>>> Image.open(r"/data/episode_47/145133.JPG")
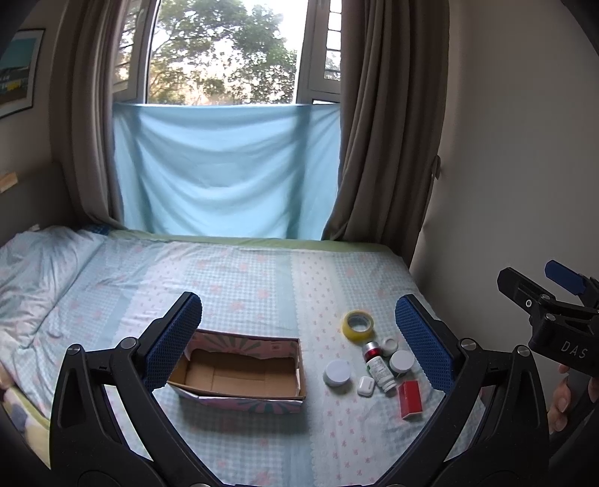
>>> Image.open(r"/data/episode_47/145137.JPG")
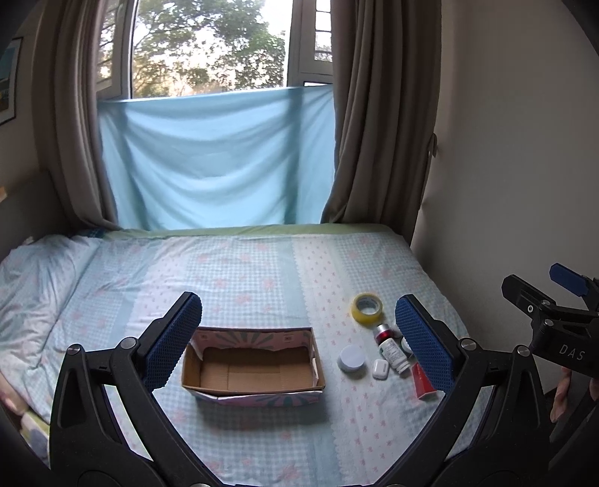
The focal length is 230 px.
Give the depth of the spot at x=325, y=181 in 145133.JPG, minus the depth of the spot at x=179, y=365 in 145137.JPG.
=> 71.1cm.
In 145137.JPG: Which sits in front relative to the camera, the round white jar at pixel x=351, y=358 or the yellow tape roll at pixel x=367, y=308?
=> The round white jar.
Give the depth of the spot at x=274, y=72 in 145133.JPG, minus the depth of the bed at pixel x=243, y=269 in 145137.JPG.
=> 12.6cm.
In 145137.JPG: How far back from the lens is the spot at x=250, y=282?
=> 77.4cm.
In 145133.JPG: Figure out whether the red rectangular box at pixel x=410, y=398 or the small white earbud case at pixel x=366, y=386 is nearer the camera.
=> The red rectangular box.
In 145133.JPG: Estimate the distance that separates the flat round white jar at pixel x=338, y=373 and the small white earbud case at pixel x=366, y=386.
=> 9.0cm.
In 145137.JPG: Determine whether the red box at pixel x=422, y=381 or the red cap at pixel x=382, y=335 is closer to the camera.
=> The red box.
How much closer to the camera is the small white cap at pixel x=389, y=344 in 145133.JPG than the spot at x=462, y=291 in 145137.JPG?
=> 20.0cm.
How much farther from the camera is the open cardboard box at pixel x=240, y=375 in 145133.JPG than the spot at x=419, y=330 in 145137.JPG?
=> 42.4cm.
